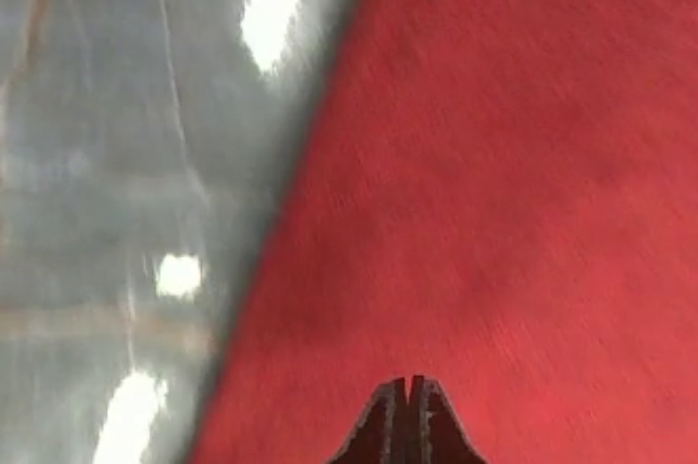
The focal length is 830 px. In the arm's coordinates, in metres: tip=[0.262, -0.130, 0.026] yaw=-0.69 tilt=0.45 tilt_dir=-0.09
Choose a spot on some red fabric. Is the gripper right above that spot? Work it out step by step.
Red fabric: at (692, 163)
Spot straight below the gripper: (373, 340)
Offset right in the picture ≈ 0.069 m
Offset up in the picture ≈ 0.027 m
Picture right, in the arm's axes = (cos(yaw), sin(yaw)) = (cos(-0.69), sin(-0.69)) = (0.771, -0.637)
Picture up, in the arm's axes = (-sin(yaw), cos(yaw)) = (0.637, 0.771)
Move = offset right × picture right + offset up × picture up = 0.069 × (0.771, -0.637) + 0.027 × (0.637, 0.771) = (0.070, -0.023) m
Target = tip + move = (0.262, -0.130) + (0.070, -0.023) = (0.332, -0.153) m
Distance to move = √(0.070² + (-0.023)²) = 0.074 m
Lined up (within 0.02 m)? 0.074 ≥ 0.02, so no
